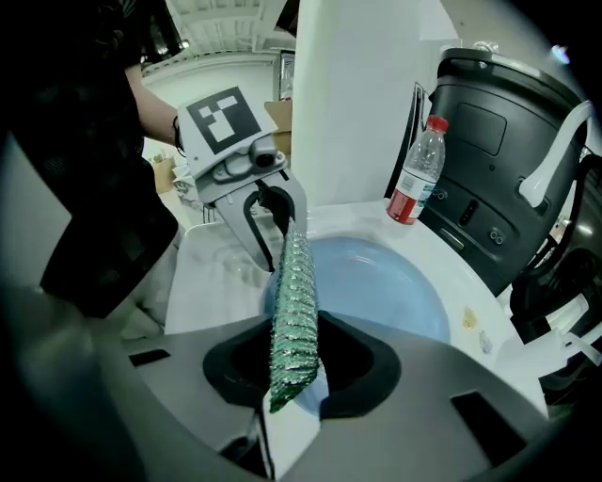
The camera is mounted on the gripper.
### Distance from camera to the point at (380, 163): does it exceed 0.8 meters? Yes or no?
no

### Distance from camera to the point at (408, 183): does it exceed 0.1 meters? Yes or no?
yes

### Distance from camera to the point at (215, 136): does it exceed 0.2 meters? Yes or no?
no

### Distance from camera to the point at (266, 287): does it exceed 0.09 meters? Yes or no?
yes

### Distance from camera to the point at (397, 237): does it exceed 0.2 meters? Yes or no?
yes

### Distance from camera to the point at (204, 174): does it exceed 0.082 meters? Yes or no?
yes

